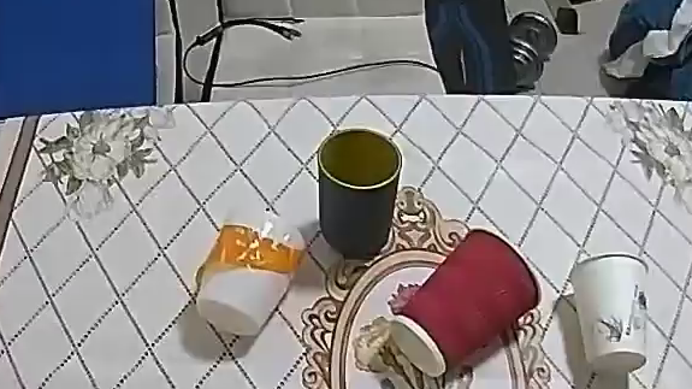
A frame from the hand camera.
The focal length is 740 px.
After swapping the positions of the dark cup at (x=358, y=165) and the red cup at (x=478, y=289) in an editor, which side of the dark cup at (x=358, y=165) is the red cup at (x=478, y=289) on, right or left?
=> left
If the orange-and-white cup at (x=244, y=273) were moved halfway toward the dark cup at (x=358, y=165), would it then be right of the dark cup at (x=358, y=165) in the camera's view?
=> no
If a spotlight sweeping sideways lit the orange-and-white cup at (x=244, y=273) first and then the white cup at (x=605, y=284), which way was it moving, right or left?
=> right
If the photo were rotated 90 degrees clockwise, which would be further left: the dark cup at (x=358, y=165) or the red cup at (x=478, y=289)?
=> the red cup
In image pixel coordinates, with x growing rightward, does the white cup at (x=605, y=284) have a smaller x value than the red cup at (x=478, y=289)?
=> no
